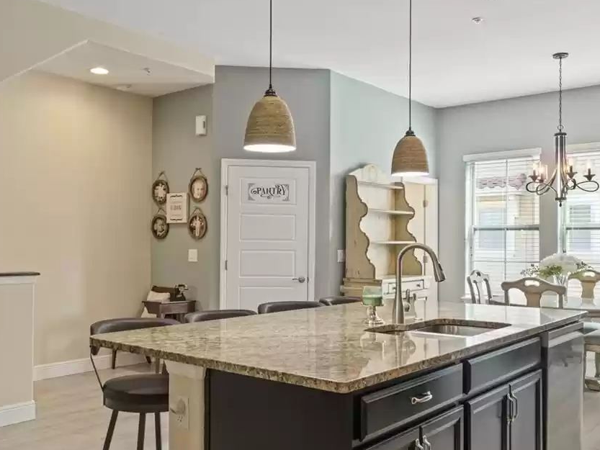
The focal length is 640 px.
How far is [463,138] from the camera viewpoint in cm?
824

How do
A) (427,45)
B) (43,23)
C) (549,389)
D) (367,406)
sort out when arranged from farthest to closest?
(427,45)
(43,23)
(549,389)
(367,406)

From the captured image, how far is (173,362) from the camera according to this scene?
2270 millimetres

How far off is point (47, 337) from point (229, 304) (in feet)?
5.73

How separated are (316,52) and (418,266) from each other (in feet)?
9.05

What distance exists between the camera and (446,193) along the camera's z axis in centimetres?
838

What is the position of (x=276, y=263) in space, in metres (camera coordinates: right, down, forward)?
(-0.24, 0.38, 6.28)

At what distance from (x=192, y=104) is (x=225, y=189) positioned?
96 centimetres

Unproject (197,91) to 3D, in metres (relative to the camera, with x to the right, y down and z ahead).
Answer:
(-1.03, -1.33, 6.36)

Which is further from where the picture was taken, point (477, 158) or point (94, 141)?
point (477, 158)

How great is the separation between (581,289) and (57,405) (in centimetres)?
527

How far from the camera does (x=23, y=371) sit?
445 cm

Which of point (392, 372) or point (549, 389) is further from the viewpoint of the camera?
point (549, 389)

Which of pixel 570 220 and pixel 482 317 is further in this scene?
pixel 570 220

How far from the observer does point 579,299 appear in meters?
6.19

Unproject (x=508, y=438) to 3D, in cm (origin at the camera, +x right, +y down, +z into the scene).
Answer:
(88, 92, 281)

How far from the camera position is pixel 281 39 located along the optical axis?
5448 mm

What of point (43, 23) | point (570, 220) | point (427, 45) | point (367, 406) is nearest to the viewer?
point (367, 406)

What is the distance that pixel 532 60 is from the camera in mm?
6219

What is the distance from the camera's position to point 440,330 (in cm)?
335

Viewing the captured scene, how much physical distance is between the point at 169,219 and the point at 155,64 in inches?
66.6

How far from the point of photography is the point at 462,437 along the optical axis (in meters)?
2.44

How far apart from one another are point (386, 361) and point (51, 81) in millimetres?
4928
